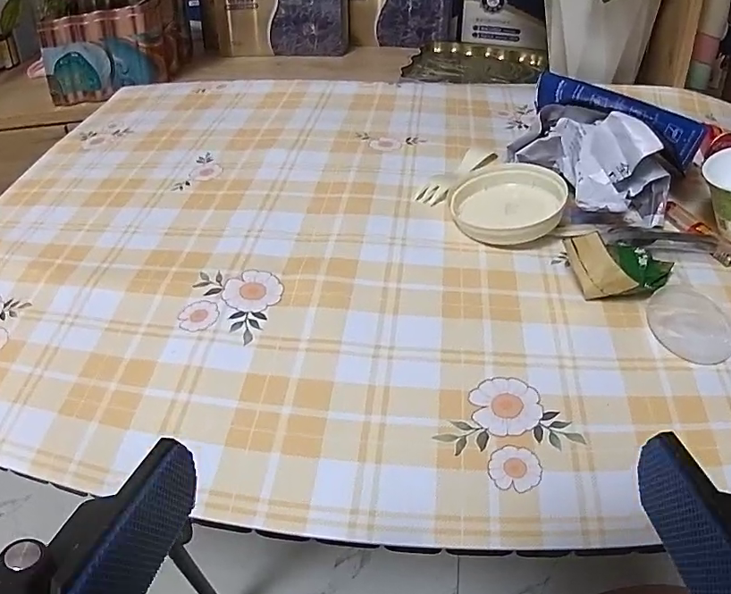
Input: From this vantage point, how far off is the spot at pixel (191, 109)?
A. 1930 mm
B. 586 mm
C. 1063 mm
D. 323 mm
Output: B.
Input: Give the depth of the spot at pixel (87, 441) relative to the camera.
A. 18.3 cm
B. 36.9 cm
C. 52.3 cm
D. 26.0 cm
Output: D.
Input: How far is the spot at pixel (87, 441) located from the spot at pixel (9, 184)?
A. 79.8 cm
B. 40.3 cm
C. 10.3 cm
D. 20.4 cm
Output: A.
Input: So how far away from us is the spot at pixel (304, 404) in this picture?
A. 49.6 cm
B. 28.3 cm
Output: B.
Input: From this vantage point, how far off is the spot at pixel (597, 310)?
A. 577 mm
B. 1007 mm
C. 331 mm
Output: C.
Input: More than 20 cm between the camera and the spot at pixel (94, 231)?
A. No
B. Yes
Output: B.
